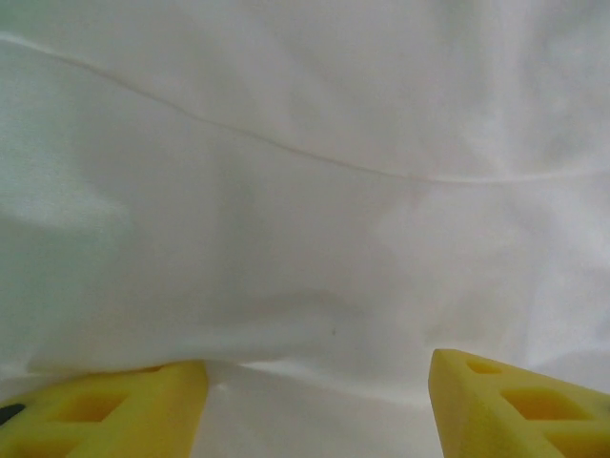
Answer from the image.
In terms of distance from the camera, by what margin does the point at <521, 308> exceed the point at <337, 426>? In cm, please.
2.3

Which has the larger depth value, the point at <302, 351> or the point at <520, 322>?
point at <520, 322>

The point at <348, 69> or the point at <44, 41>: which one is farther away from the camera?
point at <348, 69>

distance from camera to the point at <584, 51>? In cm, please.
13.5

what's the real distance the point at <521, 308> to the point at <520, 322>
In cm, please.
0.5

